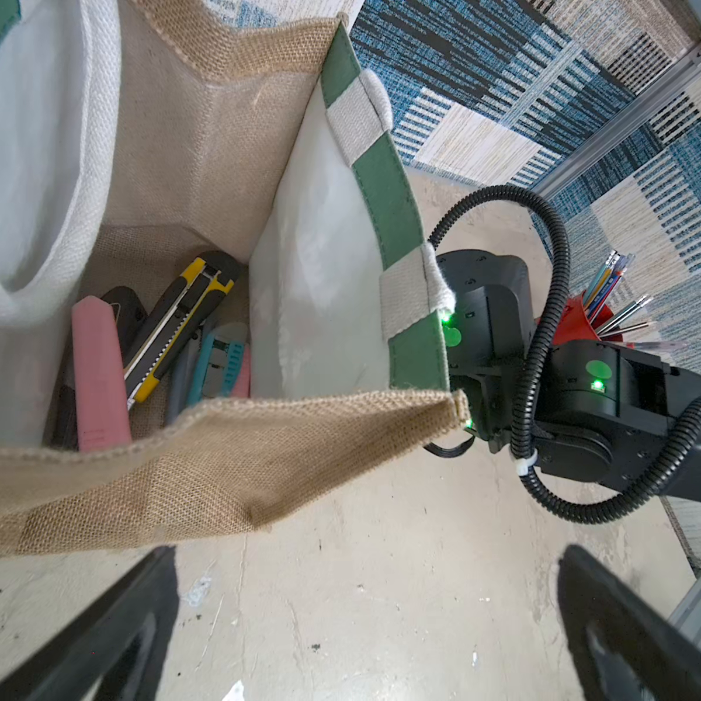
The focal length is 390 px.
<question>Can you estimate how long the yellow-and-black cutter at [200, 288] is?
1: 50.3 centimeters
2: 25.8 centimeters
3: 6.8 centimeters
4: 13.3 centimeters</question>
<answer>4</answer>
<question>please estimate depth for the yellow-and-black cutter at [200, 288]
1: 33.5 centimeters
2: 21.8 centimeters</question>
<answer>1</answer>
